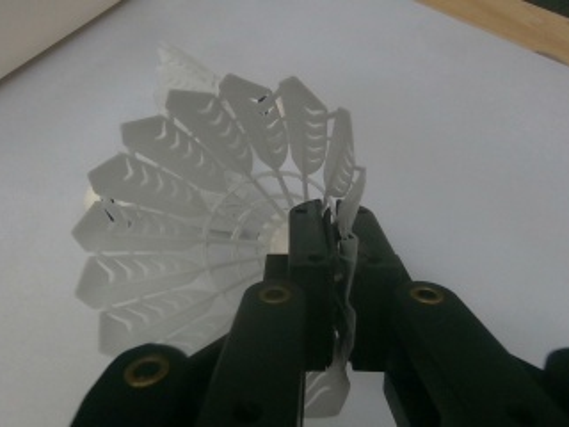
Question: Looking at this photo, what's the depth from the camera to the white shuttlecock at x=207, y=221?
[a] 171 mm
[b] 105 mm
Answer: [a]

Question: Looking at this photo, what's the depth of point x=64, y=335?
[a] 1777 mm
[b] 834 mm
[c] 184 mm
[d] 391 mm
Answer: [c]

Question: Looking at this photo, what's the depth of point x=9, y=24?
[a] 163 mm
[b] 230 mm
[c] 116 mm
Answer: [b]

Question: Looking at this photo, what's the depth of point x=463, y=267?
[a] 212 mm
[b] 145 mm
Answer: [a]

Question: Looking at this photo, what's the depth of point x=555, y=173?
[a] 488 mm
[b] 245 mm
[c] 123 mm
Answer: [b]

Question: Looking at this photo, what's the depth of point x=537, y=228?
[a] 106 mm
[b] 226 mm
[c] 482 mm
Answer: [b]

